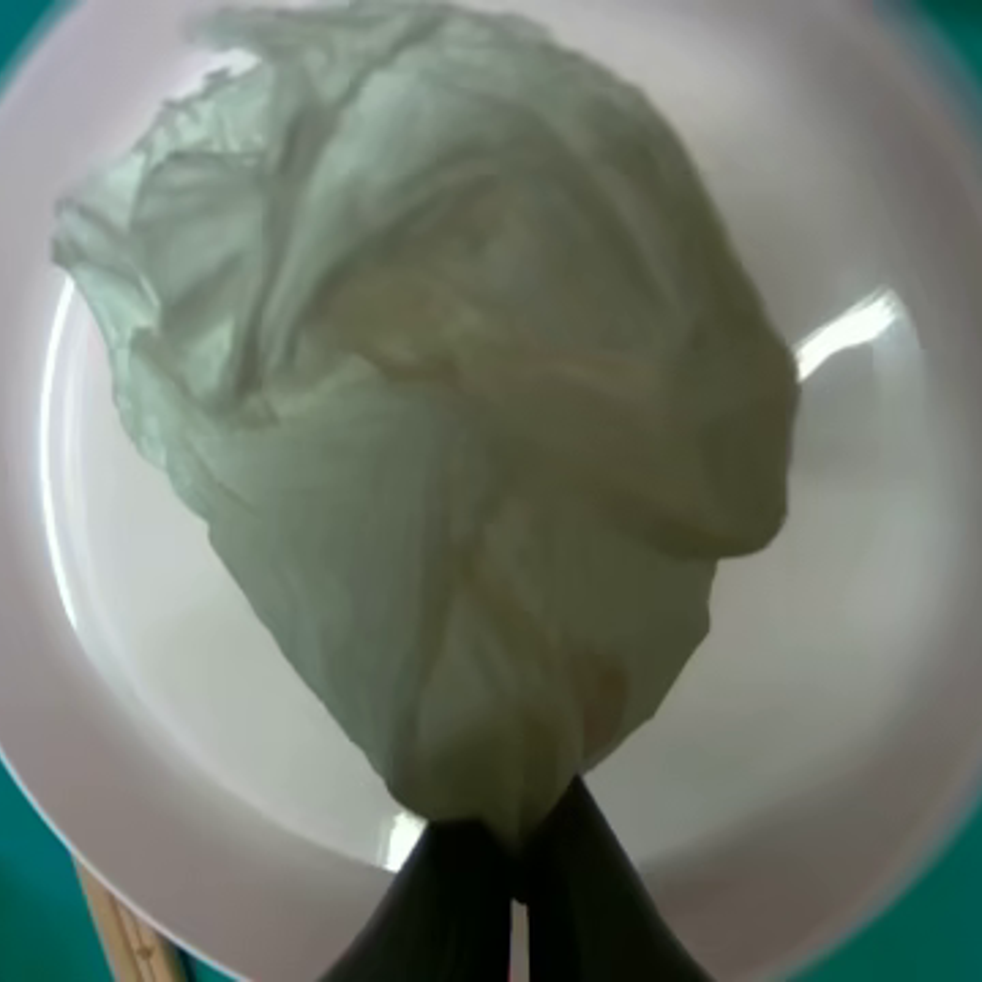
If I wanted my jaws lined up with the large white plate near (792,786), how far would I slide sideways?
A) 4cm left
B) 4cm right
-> B
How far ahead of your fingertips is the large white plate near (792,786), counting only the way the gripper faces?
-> 3cm.
